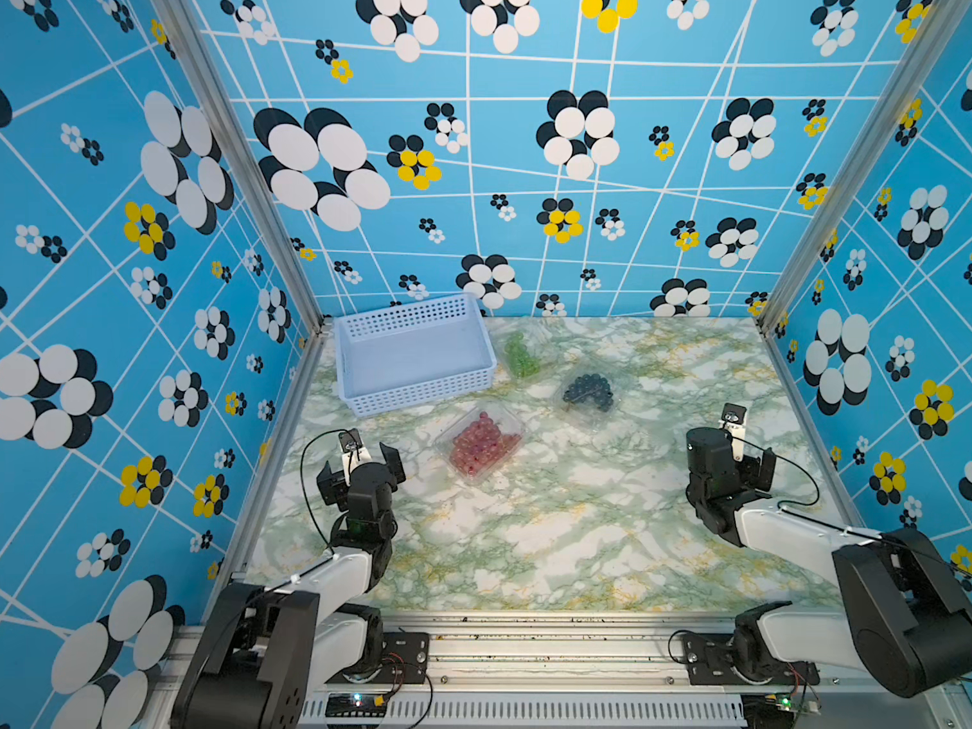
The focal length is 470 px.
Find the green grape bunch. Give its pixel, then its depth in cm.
(520, 359), 112.4 cm
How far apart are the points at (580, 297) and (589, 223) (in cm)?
21.9
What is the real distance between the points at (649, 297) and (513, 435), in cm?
52.8
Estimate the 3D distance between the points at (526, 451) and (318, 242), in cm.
66.8
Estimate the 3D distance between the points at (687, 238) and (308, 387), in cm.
95.1
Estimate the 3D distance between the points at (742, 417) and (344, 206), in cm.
88.9
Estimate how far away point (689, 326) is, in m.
1.23
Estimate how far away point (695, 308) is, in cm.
123.6
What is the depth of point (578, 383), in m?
1.04
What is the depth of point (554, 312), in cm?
126.3
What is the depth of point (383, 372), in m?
1.10
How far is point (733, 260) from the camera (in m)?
1.13
